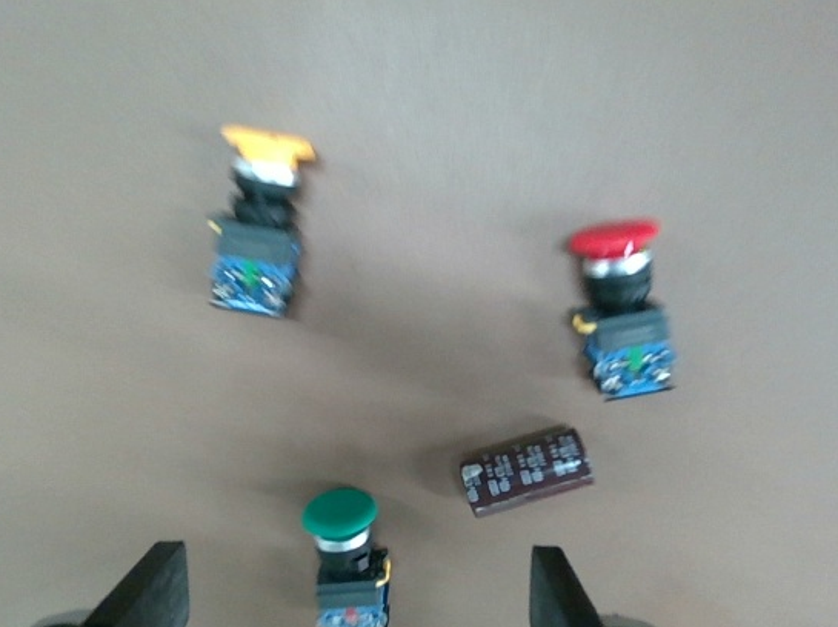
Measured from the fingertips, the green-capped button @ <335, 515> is 14cm away.
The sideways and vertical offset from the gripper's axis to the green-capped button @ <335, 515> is 2cm to the left and 4cm down.
